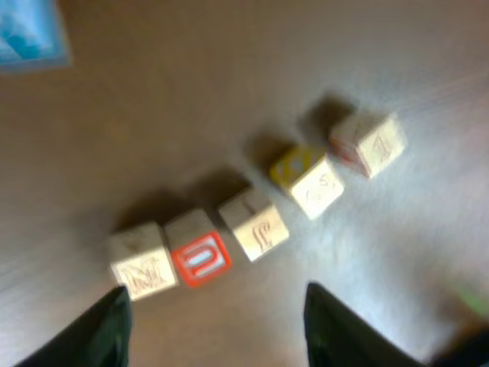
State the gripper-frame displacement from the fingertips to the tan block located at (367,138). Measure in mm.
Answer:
91mm to the right, 9mm up and 122mm forward to get there.
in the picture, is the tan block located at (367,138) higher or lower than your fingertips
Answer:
In the picture, the tan block located at (367,138) appears higher than the fingertips.
